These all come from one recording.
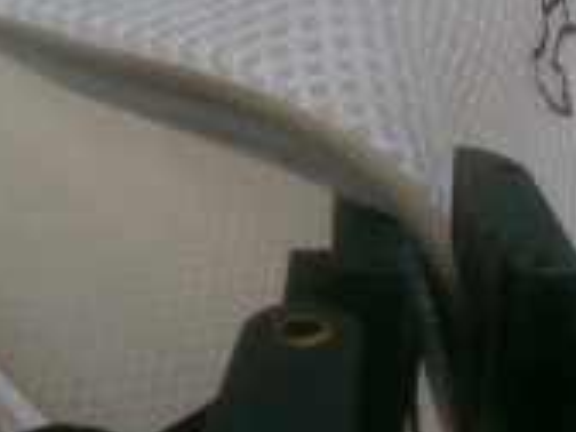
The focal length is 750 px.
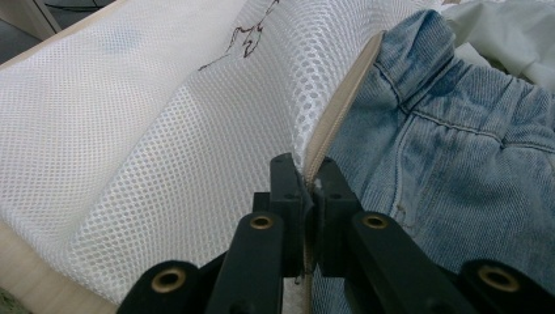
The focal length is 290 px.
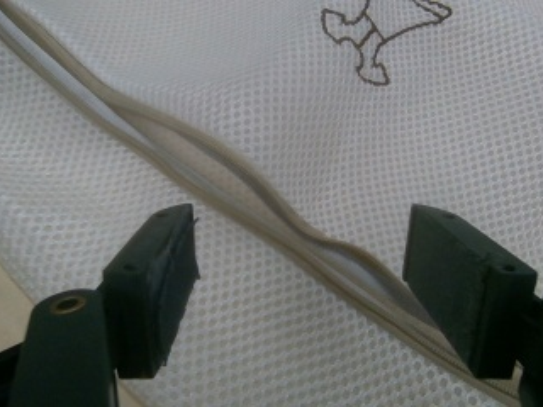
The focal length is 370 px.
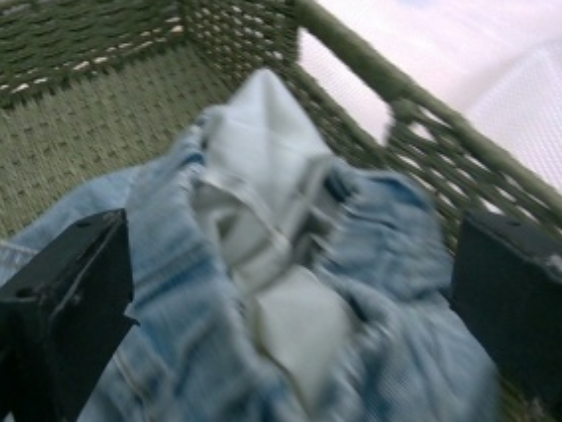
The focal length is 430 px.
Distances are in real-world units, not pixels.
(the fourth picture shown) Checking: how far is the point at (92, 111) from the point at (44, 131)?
3.7 centimeters
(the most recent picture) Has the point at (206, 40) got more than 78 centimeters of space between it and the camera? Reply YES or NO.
NO
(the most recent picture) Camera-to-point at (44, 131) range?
31.0 centimeters
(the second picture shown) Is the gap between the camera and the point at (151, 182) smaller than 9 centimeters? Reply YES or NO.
NO
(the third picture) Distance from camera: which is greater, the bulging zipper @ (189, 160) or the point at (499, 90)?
the point at (499, 90)
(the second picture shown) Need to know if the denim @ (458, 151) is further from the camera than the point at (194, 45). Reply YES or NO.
NO
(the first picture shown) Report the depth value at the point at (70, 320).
17.7 centimeters
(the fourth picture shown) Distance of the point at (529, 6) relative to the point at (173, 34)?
35.7 centimeters
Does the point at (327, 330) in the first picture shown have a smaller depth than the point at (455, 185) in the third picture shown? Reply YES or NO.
YES
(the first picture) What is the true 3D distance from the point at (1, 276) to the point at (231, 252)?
5.2 centimeters
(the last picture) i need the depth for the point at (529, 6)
44.1 centimeters
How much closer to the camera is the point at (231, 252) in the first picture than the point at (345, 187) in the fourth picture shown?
3.6 centimeters
